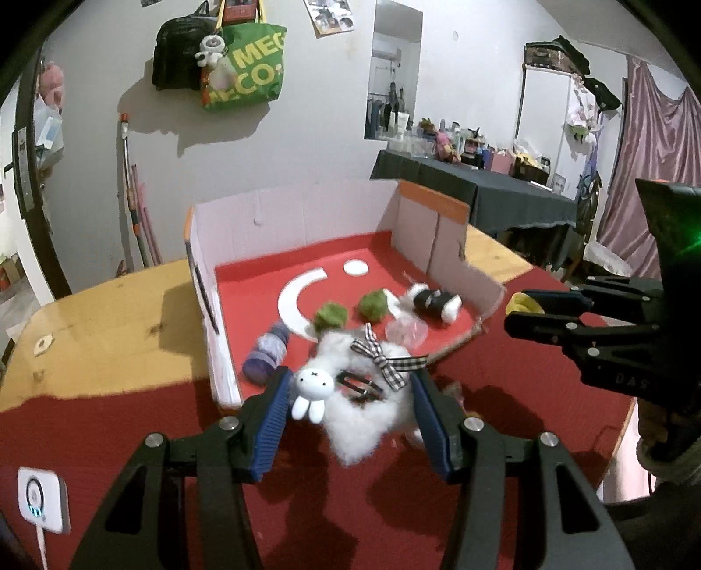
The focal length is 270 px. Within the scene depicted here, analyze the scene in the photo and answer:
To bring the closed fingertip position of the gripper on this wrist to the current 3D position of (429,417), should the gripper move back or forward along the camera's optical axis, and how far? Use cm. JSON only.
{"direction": "back", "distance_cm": 4.5}

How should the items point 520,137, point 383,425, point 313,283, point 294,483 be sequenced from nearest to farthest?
point 383,425 < point 294,483 < point 313,283 < point 520,137

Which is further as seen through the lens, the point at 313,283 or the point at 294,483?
the point at 313,283

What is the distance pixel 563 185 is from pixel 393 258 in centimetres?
170.5

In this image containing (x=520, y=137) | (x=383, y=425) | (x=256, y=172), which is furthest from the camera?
(x=520, y=137)

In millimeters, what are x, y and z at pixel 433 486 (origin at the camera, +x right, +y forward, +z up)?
(59, 155, -131)

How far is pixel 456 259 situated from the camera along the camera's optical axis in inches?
12.19

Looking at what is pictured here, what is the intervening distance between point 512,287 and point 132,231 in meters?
1.448

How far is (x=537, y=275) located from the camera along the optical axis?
403 mm

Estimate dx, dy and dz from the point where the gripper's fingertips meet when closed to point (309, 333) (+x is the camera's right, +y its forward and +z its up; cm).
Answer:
(-4.1, 13.4, 0.5)

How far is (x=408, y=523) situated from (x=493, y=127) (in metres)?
2.140

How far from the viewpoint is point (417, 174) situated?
3.574 feet

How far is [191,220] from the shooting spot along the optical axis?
211 mm

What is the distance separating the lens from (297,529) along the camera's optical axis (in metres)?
0.128

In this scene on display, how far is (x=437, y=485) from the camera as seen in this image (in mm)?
156

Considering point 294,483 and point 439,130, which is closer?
point 294,483

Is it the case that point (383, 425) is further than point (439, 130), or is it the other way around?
point (439, 130)

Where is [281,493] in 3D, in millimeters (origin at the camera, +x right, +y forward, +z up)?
(-47, 147, -130)

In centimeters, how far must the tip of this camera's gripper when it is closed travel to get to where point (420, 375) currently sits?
3.8

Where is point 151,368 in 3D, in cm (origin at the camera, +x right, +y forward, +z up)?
(-20.5, 21.6, -6.6)

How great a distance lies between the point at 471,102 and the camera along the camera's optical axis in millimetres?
1252

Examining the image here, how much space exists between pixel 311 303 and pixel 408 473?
20.5cm

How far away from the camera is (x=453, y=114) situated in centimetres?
126.8

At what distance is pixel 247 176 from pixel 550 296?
125.5cm

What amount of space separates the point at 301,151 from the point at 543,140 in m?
1.723

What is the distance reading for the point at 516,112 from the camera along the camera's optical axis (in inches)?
55.00

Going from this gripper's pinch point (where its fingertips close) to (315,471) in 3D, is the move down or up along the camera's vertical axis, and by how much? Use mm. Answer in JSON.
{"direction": "down", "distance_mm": 83}
